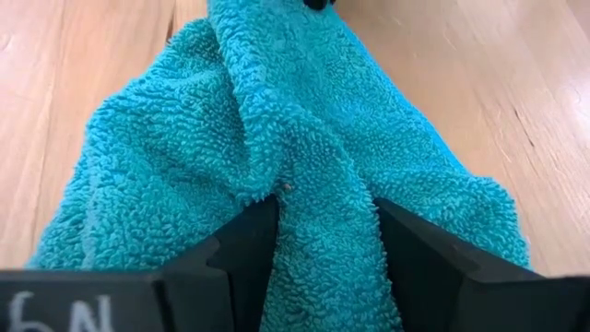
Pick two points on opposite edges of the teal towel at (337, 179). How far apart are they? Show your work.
Real size ≈ 14.2 cm
Edges: (95, 113), (518, 229)
Size in pixels = √((518 - 95)² + (229 - 113)²) = 439 px
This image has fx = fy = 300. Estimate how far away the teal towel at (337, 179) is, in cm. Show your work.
Distance from the camera = focal length · real size / size in pixels = 300 · 14.2 / 439 = 9.7 cm
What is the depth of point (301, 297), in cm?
8.4
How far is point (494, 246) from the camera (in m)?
0.098
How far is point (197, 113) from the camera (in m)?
0.097
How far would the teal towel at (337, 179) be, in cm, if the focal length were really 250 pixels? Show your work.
Distance from the camera = focal length · real size / size in pixels = 250 · 14.2 / 439 = 8.1 cm
